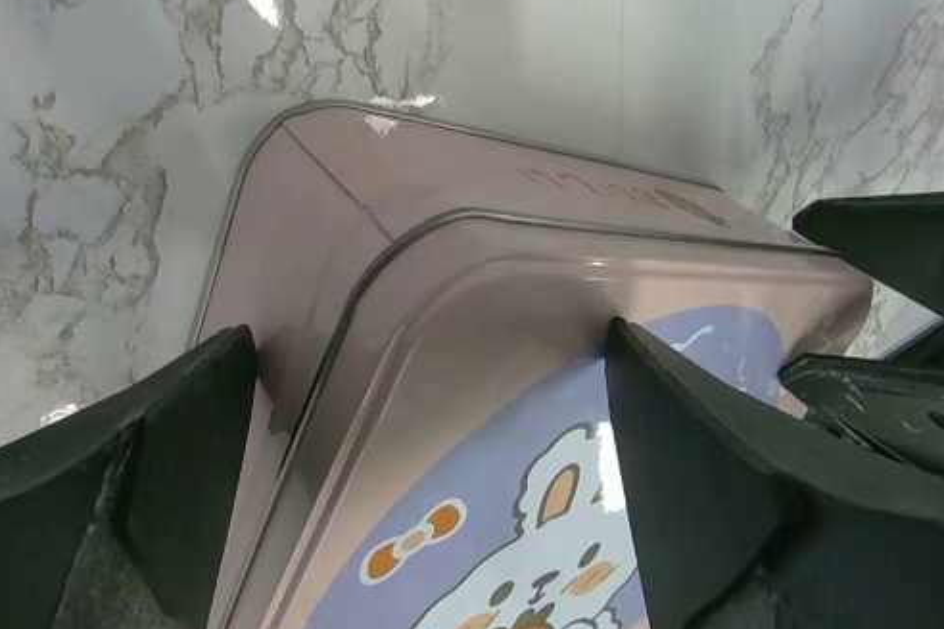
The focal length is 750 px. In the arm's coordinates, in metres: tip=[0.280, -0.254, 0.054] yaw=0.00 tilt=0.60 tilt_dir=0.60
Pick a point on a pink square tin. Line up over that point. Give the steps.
Pink square tin: at (426, 275)
Spot straight below the gripper: (426, 342)
Gap right in the image ≈ -0.007 m
Gap up in the image ≈ 0.026 m
Image right, in the arm's axes = (cos(yaw), sin(yaw)) = (cos(0.00), sin(0.00)) = (1.000, 0.000)
Image up, in the arm's axes = (-sin(yaw), cos(yaw)) = (0.000, 1.000)
Move = gap right * image right + gap up * image up = -0.007 * (1.000, 0.000) + 0.026 * (0.000, 1.000) = (-0.007, 0.026) m
New position = tip + move = (0.280, -0.254) + (-0.007, 0.026) = (0.273, -0.228) m
Distance to move = sqrt((-0.007)^2 + 0.026^2) = 0.027 m
Lined up to begin with (within 0.02 m)? 0.027 >= 0.02, so no
